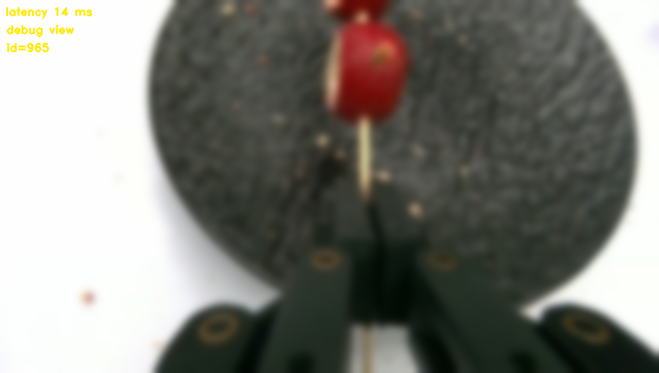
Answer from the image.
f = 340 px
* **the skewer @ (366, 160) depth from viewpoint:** 103 mm
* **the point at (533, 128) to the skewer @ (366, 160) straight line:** 97 mm
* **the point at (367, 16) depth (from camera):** 104 mm
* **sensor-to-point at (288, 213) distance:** 125 mm
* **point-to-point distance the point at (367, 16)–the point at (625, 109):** 129 mm
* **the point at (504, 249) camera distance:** 125 mm
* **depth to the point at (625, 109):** 148 mm
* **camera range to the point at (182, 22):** 146 mm
